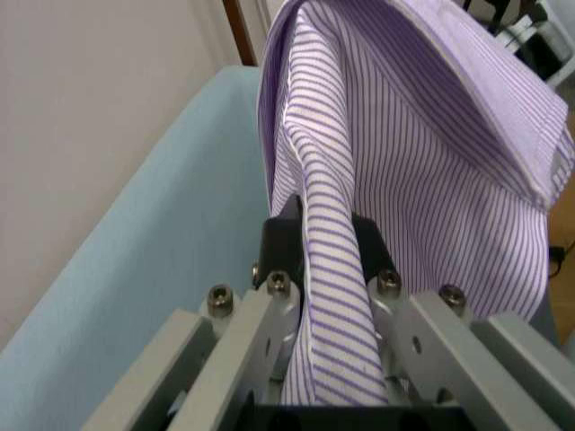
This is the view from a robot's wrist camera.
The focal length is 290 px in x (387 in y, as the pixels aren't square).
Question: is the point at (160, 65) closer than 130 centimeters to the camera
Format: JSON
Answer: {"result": true}

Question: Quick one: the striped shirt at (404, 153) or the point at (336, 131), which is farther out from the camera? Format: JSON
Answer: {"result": "striped shirt at (404, 153)"}

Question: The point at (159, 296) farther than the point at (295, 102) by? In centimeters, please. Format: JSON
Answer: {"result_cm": 41.5}

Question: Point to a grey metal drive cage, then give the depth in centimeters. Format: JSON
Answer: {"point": null, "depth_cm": null}

